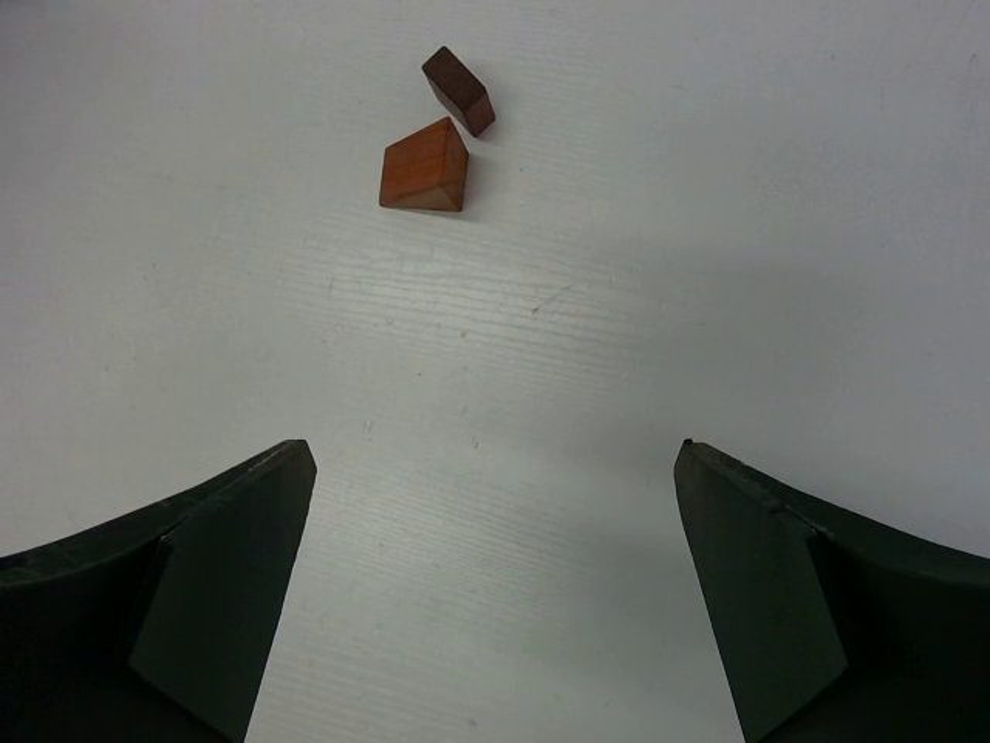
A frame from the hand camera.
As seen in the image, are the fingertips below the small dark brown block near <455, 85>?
yes

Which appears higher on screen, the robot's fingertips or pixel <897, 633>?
the robot's fingertips

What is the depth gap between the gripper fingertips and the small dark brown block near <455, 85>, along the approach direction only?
~7.1 inches

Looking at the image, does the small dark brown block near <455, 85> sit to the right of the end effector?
no

